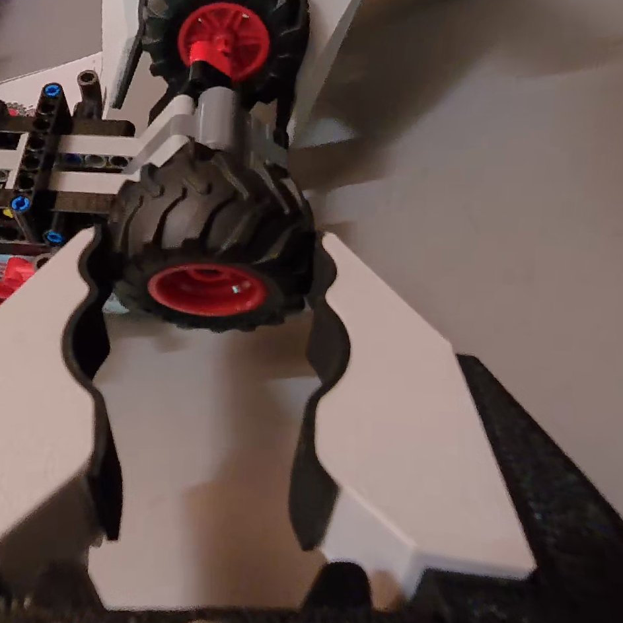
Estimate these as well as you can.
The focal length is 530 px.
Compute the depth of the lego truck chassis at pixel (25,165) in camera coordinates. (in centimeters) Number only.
15.1
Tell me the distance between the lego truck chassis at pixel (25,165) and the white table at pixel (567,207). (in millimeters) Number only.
191
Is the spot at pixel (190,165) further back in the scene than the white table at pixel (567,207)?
no
